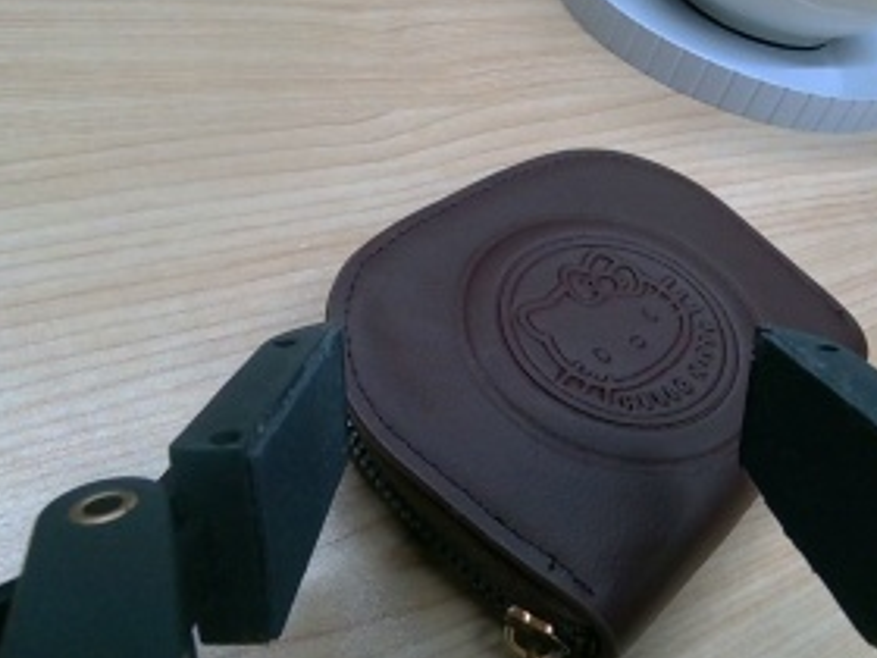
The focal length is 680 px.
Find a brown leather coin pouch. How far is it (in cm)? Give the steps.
Pixel: (552, 308)
Edge pixels: (399, 223), (735, 519)
Apparent span = √((735 − 399)² + (519 − 223)²) = 448 px
Real span ≈ 8.5 cm
Distance from the camera = focal length × real span / apparent span = 680 × 8.5 / 448 = 12.9 cm
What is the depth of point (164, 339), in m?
0.14
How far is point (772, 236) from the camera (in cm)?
21.4
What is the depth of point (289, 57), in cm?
21.7
